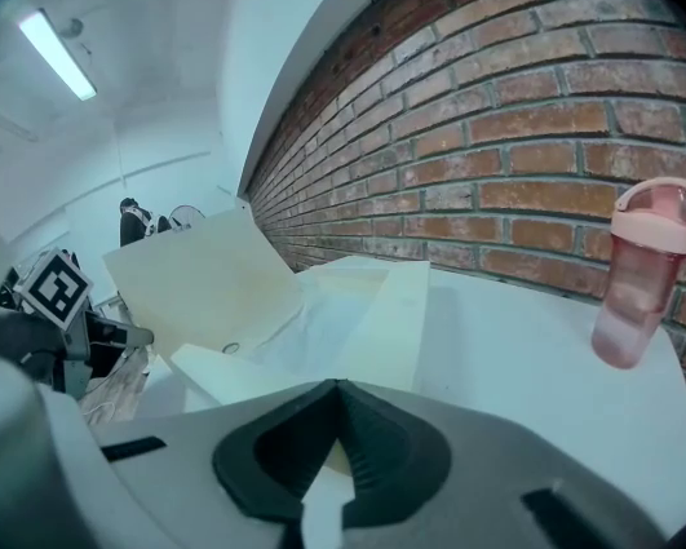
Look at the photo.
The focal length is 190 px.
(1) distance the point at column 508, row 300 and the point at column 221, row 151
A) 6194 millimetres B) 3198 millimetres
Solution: B
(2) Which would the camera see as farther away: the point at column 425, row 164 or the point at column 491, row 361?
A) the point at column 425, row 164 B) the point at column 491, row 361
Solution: A
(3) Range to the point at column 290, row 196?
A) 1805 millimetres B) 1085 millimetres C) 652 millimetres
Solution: B
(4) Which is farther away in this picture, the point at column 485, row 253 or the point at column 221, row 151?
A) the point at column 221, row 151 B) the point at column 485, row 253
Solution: A
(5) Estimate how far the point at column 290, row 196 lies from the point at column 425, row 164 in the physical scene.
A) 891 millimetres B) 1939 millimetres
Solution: A
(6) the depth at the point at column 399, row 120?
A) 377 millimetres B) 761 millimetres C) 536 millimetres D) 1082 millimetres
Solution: A
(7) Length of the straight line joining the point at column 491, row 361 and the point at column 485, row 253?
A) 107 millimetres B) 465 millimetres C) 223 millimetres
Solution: C
